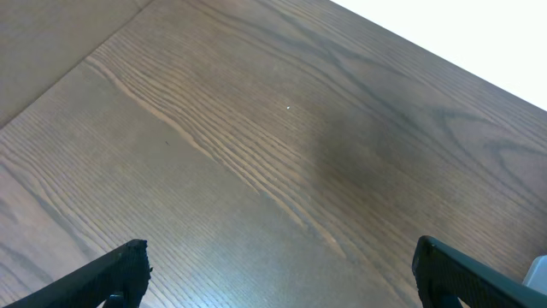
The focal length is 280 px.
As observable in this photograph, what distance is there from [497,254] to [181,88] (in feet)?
1.612

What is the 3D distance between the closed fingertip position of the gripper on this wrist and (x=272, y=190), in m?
0.282

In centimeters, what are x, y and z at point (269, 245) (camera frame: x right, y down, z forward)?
(-0.8, 11.6, 35.2)

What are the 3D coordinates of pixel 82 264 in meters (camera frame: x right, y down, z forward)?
(-0.246, 0.140, 0.349)

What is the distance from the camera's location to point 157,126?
415 mm

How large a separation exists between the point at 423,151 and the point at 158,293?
1.303 ft

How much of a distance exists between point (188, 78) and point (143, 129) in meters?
0.108

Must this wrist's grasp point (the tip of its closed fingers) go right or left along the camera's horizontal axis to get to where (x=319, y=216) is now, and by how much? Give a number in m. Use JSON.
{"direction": "right", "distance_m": 0.058}

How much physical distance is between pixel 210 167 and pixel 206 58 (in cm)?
19.0

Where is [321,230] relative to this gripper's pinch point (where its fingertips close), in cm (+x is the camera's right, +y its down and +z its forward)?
(6.0, 6.4, 26.2)

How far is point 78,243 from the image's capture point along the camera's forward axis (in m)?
0.358

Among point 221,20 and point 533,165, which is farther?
point 221,20

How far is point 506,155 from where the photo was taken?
15.23 inches

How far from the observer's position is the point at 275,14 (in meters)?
0.485

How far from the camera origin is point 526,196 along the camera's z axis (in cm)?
36.6

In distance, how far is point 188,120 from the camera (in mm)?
417

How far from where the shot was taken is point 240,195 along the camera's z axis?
1.232 feet

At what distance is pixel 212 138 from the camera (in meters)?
0.406

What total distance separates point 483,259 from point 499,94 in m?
0.251

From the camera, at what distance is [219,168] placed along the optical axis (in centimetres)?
38.9

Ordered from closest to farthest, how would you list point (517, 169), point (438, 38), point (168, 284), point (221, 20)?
point (168, 284) → point (517, 169) → point (438, 38) → point (221, 20)

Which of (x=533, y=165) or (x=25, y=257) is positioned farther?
(x=533, y=165)

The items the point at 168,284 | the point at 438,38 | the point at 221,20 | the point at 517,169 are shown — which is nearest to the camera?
the point at 168,284

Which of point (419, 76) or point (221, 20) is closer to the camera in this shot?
point (419, 76)

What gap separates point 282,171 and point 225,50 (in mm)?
230

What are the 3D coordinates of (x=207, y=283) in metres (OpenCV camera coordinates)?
(-0.084, 0.158, 0.338)

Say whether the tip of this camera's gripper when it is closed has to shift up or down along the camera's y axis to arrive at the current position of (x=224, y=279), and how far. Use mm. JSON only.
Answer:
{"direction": "down", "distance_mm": 119}
